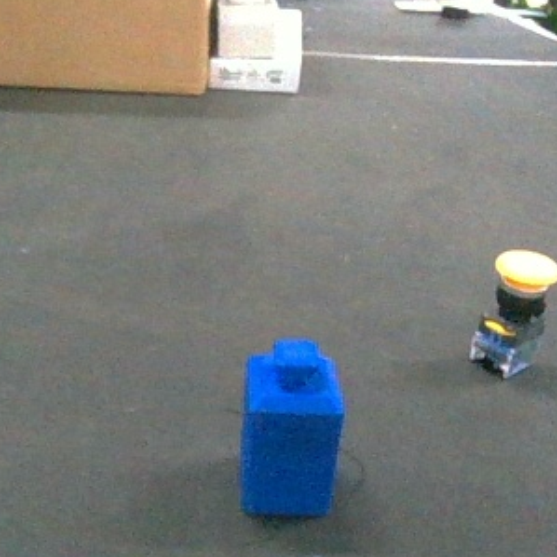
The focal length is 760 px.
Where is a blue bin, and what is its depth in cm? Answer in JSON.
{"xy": [293, 425], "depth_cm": 36.2}
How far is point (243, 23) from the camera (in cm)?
112.8
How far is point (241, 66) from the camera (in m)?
1.152
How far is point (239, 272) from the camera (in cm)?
64.1
